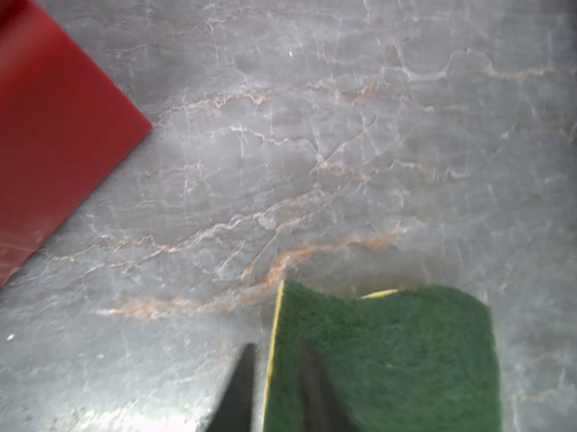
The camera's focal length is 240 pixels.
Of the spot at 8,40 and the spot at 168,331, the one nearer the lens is the spot at 8,40.
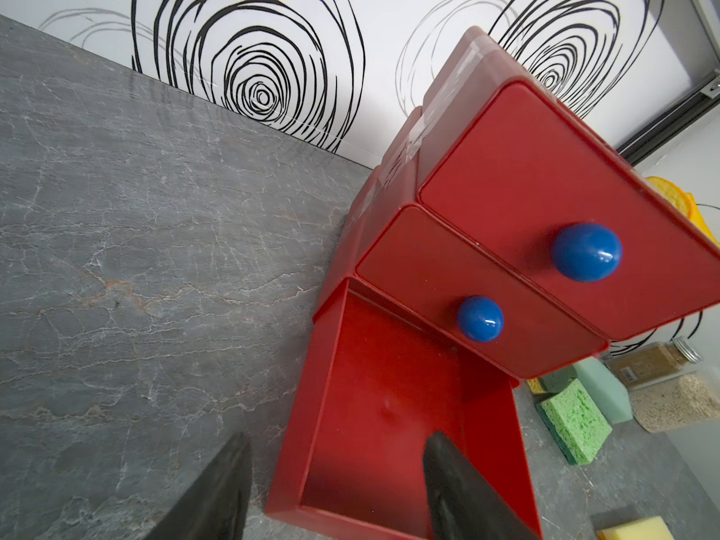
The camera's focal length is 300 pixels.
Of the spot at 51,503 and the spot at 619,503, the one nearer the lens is the spot at 51,503.
